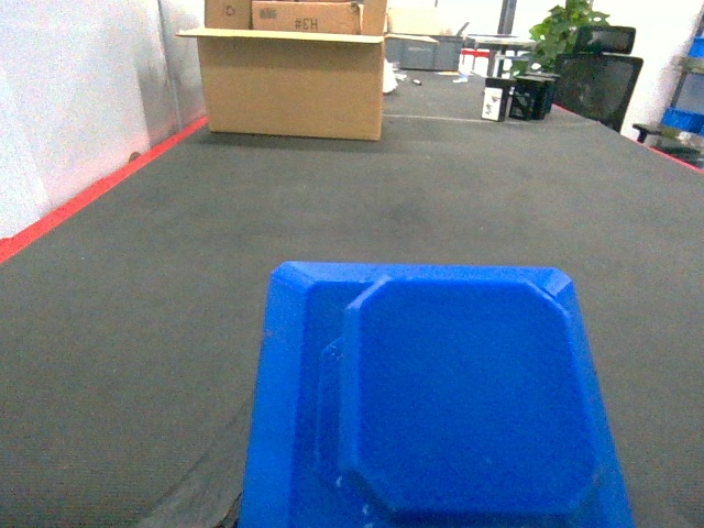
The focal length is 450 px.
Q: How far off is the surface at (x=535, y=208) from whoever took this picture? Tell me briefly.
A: Around 81.3 centimetres.
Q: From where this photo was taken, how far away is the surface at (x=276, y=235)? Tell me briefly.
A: I'd estimate 66.9 centimetres.
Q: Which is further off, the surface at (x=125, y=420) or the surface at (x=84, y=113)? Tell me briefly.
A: That would be the surface at (x=84, y=113).
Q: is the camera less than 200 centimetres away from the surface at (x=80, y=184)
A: yep
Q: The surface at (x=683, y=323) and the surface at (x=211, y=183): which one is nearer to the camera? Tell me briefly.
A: It's the surface at (x=683, y=323).
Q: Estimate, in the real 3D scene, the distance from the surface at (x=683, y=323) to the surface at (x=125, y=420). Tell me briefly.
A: roughly 58.6 centimetres
